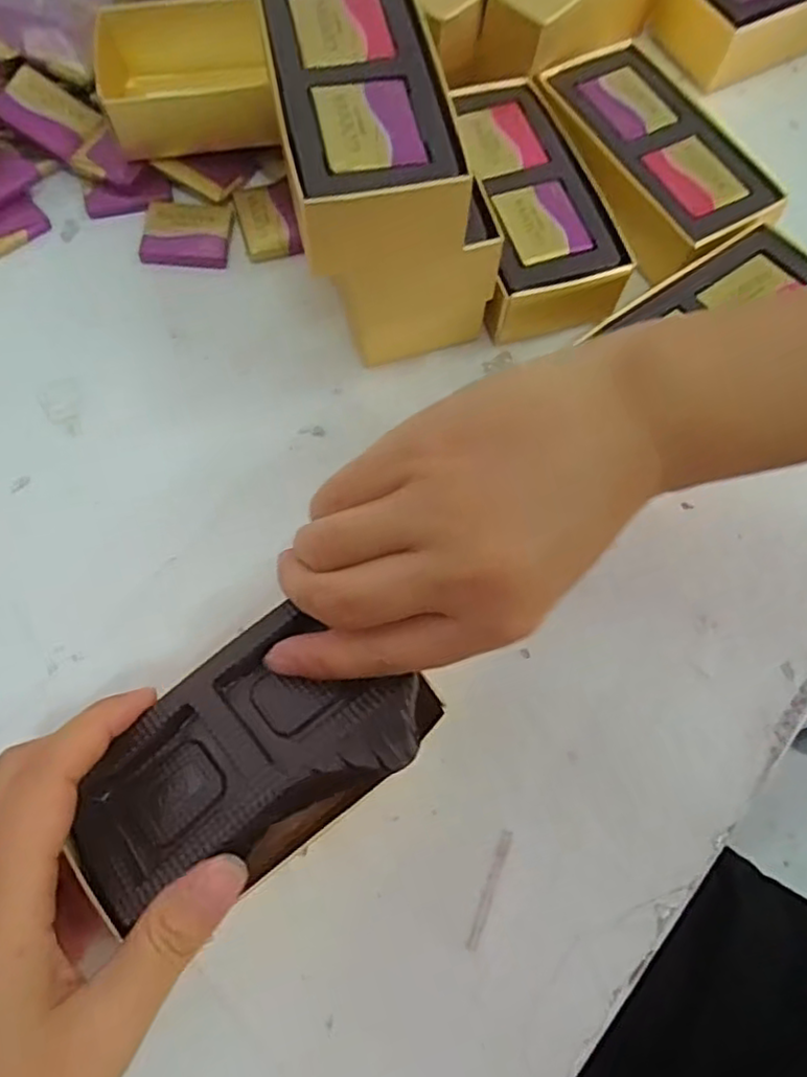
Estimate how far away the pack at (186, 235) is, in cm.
32.4
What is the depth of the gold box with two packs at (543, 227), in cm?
31.1
